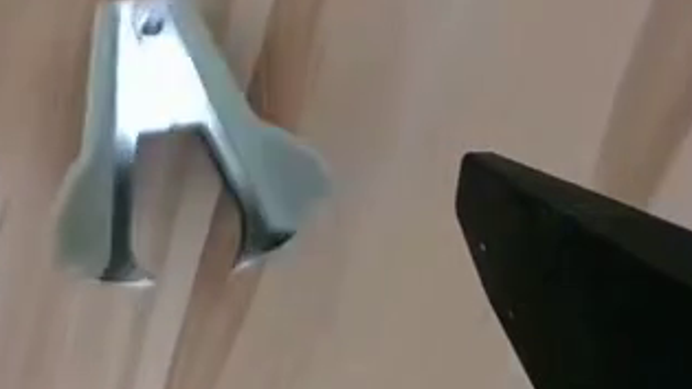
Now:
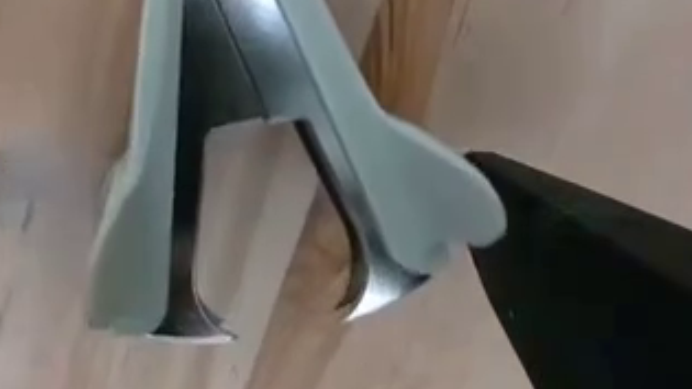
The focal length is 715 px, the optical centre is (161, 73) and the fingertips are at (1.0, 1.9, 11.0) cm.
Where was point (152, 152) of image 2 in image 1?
[97, 147]
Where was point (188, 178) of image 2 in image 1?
[124, 170]
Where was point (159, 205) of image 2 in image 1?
[103, 186]
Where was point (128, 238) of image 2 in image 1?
[81, 205]
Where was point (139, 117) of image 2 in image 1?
[88, 127]
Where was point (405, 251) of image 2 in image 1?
[276, 216]
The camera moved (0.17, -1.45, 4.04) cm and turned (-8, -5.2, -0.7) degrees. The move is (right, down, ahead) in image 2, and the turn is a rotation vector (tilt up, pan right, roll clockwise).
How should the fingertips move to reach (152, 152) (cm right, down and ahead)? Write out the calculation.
Same point in image 1: (97, 147)
Lens distortion: small
Corrected for the turn = (97, 147) rotated by (8, 5.2, 0.7) degrees = (162, 46)
Disparity in y = 46 - 152 = -106 px
Pixels from centre = 46 - 73 = -27 px
Depth = (focal length * move down - pixels from centre * move ahead) / disparity = (715 * (-1.45) - (-27) * 4.04) / (-106) = (-1036.75 - (-109.08)) / (-106) = -927.67 / (-106) = 8.8 cm
Right of the camera = (x - centre x) * depth / focal length = (152 - 161) * 8.8 / 715 = -0.1 cm
Down from the camera = (y - centre y) * depth / focal length = (152 - 73) * 8.8 / 715 = 1.0 cm
Offset = (right, down, depth) - fingertips = (-0.1, 1.0, 8.8) - (1.0, 1.9, 11.0) = (-1.1, -0.9, -2.2) cm
Between the fingers? maybe
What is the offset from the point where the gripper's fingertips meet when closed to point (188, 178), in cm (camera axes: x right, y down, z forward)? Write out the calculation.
Same point in image 1: (124, 170)
Lens distortion: small
Corrected for the turn = (124, 170) rotated by (8, 5.2, 0.7) degrees = (189, 69)
Disparity in y = 69 - 178 = -109 px
Pixels from centre = 69 - 73 = -4 px
Depth = (focal length * move down - pixels from centre * move ahead) / disparity = (715 * (-1.45) - (-4) * 4.04) / (-109) = (-1036.75 - (-16.16)) / (-109) = -1020.59 / (-109) = 9.4 cm
Right of the camera = (x - centre x) * depth / focal length = (188 - 161) * 9.4 / 715 = 0.4 cm
Down from the camera = (y - centre y) * depth / focal length = (178 - 73) * 9.4 / 715 = 1.4 cm
Offset = (right, down, depth) - fingertips = (0.4, 1.4, 9.4) - (1.0, 1.9, 11.0) = (-0.6, -0.5, -1.6) cm
Between the fingers? maybe
